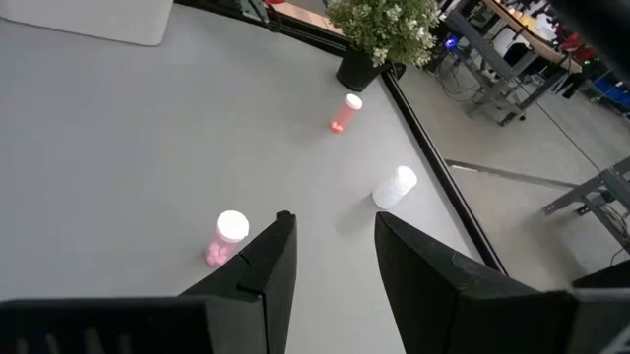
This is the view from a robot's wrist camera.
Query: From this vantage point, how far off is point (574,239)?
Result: Roughly 239.8cm from the viewpoint.
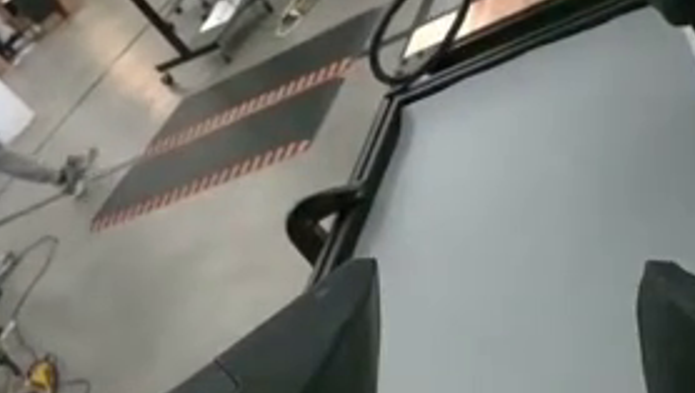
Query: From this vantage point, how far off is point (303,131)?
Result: Roughly 314.1cm from the viewpoint.
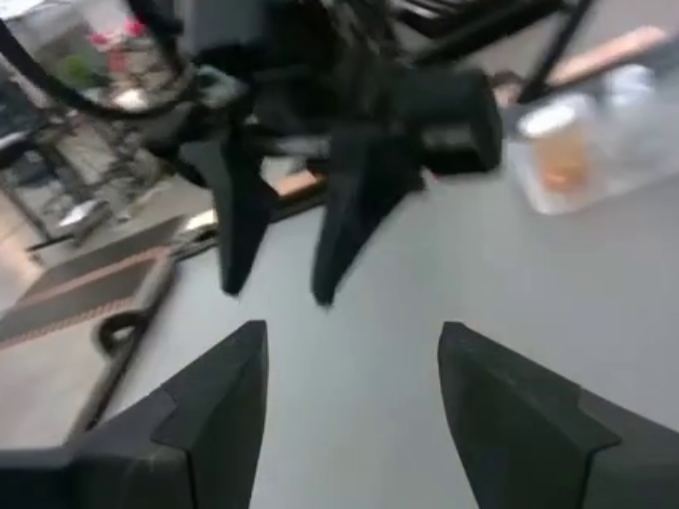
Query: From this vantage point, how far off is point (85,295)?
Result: Roughly 316.4cm from the viewpoint.
